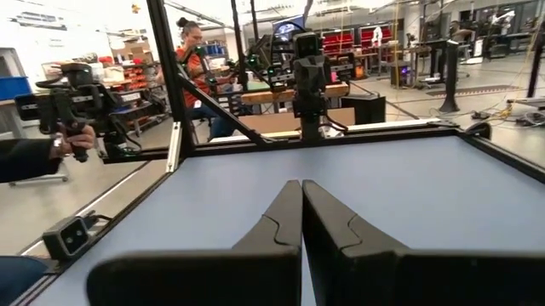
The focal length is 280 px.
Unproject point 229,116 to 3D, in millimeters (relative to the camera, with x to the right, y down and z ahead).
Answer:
(-115, -101, 752)

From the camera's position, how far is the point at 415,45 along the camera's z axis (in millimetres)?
4426

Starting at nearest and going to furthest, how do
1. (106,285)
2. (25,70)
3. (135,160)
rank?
(106,285)
(135,160)
(25,70)

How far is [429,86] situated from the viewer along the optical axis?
4629 mm

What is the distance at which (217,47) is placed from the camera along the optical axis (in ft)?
14.737

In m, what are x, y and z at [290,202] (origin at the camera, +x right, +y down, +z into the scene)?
(0.006, 0.015, 0.084)

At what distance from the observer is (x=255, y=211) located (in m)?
0.473

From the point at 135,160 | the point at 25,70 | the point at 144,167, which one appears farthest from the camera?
the point at 25,70

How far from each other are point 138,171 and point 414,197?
318.0 centimetres

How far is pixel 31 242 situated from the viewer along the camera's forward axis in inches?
79.74

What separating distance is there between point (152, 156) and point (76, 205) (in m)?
2.288

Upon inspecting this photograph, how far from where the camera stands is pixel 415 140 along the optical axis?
0.682 metres

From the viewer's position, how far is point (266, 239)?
0.062m

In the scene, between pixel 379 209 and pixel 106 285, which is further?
pixel 379 209

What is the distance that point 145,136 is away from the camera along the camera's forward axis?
452.8cm

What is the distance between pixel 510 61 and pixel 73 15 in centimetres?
708.6

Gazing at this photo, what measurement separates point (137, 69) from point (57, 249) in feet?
15.854

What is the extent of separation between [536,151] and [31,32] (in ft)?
20.198

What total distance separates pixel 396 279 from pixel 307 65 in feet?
1.803

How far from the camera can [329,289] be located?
2.89 inches

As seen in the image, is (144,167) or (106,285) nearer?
(106,285)

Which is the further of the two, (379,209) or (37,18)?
(37,18)

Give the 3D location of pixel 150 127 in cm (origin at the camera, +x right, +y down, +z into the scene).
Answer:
(-223.8, -46.8, 507.9)
